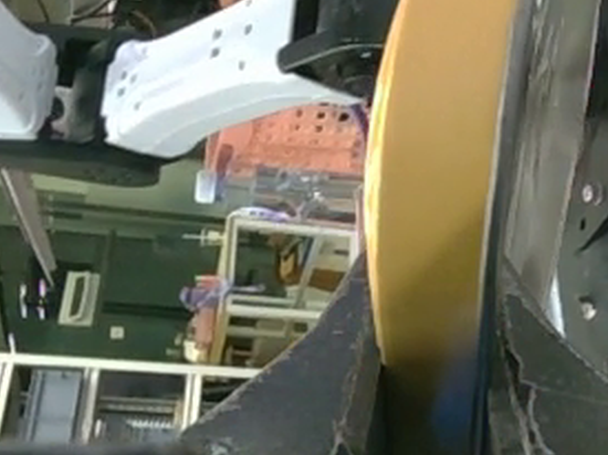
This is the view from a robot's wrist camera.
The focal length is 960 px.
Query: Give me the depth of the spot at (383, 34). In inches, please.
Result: roughly 16.2 inches
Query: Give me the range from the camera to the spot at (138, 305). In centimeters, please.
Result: roughly 457.9 centimeters
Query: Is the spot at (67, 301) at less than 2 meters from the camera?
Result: no
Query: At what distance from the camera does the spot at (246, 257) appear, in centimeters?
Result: roughly 458.6 centimeters
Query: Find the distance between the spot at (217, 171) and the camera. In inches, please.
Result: roughly 37.7 inches
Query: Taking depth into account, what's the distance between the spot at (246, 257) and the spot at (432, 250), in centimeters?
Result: roughly 450.1 centimeters
